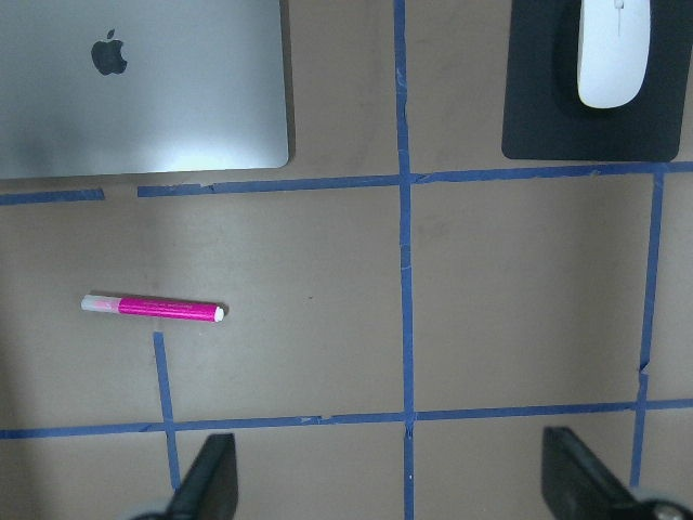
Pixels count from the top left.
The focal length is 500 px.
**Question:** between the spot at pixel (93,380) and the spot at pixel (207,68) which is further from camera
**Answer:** The spot at pixel (93,380).

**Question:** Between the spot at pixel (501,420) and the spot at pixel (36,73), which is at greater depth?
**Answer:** The spot at pixel (501,420).

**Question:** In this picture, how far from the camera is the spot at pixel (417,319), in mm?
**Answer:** About 498 millimeters.

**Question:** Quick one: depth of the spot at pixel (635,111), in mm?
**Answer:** About 458 millimeters.

